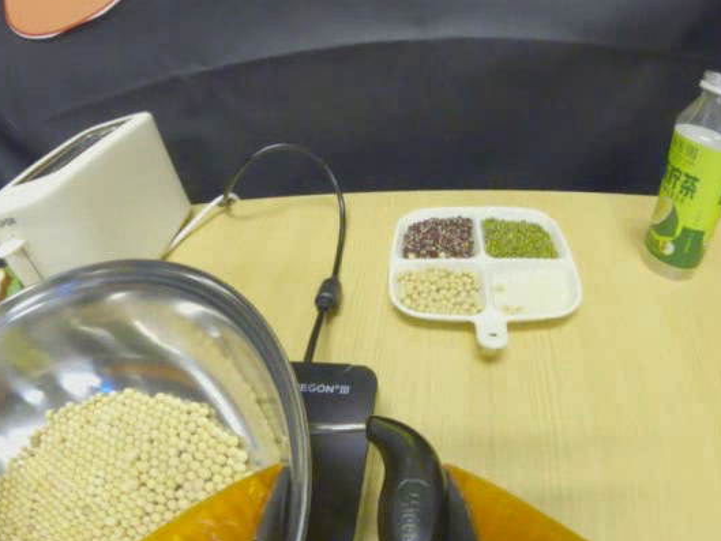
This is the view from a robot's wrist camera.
### Do you think the divided dish seen at column 484, row 267 or the black cooktop seen at column 334, row 444 is closer to the camera?
the black cooktop

### Estimate the camera's range to the spot at pixel column 300, row 230.
around 19.0 inches

### Let me know the depth of the upright green bottle seen at column 693, row 179.
around 10.9 inches

### Please estimate how far the spot at pixel column 300, row 230 lies from the upright green bottle seen at column 693, row 179.
around 15.6 inches

### From the camera, how far is the spot at pixel column 420, row 408?
around 11.0 inches

### i need the depth for the spot at pixel column 141, row 376
around 9.1 inches

### Determine the distance from the divided dish seen at column 484, row 267 to the black cooktop seen at column 334, row 444.
around 8.9 inches

